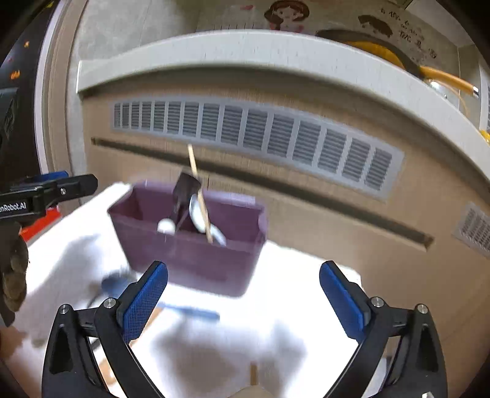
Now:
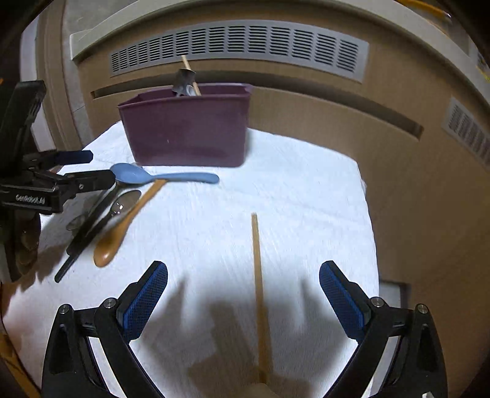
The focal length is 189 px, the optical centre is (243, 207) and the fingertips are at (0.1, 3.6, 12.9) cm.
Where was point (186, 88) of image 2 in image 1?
[190, 201]
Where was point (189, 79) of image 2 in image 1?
[194, 188]
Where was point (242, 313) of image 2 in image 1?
out of view
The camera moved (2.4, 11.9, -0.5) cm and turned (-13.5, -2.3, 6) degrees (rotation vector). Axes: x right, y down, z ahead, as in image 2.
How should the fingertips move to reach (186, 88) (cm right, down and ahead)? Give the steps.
In image 1: (190, 201)
Lens distortion: too large to triangulate
Depth by eye ≈ 22.6 cm
Right of the camera ≈ -8.3 cm
Down from the camera ≈ -17.4 cm
From the fingertips = (right, down, depth) - fingertips = (-8.3, -17.4, 22.6) - (0.1, 3.6, 12.9) = (-8.4, -21.0, 9.7) cm
Is that point where the fingertips would close? no
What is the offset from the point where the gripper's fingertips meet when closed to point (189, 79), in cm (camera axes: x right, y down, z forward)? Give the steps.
In image 1: (194, 188)
Lens distortion: too large to triangulate
Depth by eye ≈ 21.9 cm
Right of the camera ≈ -7.9 cm
Down from the camera ≈ -18.5 cm
From the fingertips = (right, down, depth) - fingertips = (-7.9, -18.5, 21.9) - (0.1, 3.6, 12.9) = (-8.0, -22.1, 9.0) cm
Is that point where the fingertips would close? no
